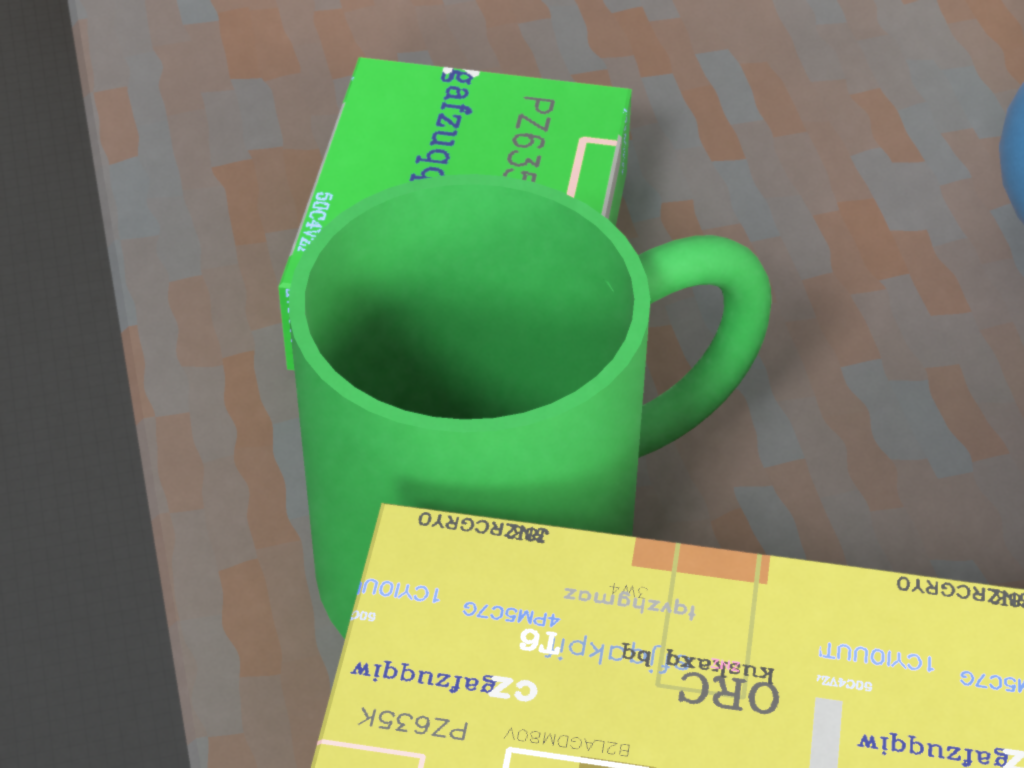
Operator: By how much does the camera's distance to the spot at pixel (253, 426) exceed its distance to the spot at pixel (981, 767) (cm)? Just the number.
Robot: 14.4
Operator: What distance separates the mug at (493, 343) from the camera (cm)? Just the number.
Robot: 45.5
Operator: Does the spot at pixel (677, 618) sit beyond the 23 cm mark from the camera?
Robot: yep
